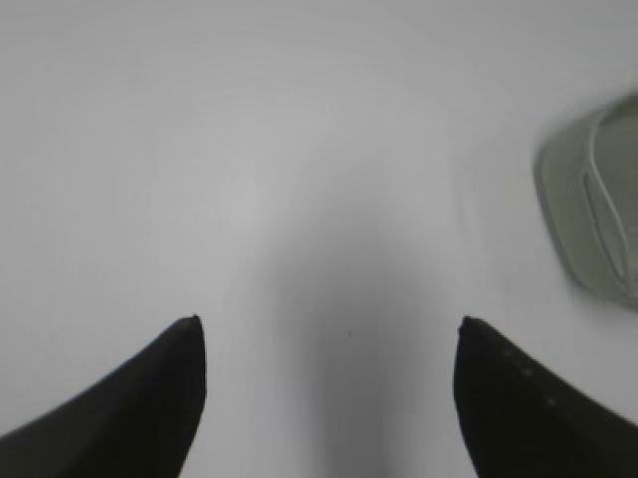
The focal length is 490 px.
- Measured from the camera, is point column 471, row 210 farther than the basket at column 593, row 214? Answer yes or no.
- yes
- Please tell me the depth of point column 419, row 97 as seen from the camera. In inches, please.
- about 14.4 inches
- From where the camera is, is point column 118, row 381 the more distant one compared to point column 82, row 303? Answer yes or no.
- no
